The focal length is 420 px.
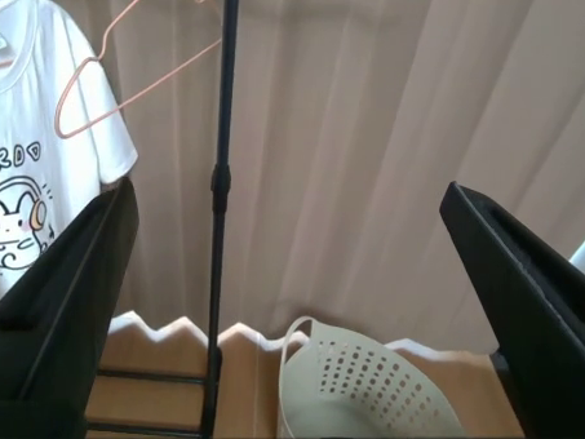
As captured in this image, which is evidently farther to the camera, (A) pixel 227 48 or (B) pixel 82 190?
(B) pixel 82 190

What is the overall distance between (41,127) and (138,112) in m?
0.253

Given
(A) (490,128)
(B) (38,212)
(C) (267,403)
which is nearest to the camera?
(B) (38,212)

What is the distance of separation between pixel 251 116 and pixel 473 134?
1.609ft

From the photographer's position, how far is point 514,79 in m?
0.866

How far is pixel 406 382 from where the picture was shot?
110.4cm

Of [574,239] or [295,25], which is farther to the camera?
[574,239]

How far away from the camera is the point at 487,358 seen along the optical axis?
1554mm

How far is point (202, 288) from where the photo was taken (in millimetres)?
1285

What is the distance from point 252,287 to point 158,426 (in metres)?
0.476

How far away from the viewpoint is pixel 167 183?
1022 millimetres

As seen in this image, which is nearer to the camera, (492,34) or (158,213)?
(492,34)

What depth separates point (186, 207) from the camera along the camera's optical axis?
1071 mm

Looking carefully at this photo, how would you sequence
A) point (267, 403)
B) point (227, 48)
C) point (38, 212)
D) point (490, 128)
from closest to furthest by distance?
point (227, 48) → point (38, 212) → point (490, 128) → point (267, 403)

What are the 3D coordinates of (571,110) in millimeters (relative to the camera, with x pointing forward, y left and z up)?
(919, -588, 231)

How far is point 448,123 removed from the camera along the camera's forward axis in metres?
0.925

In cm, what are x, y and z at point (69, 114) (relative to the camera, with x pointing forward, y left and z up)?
(69.0, 38.6, 18.2)

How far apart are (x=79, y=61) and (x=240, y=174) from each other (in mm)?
444

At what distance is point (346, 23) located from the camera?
2.583 feet

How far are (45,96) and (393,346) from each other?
1.298 meters

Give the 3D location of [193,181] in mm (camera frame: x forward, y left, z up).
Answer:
(1015, 245, 94)

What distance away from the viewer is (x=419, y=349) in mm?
1498

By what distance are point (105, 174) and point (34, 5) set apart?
1.043 ft
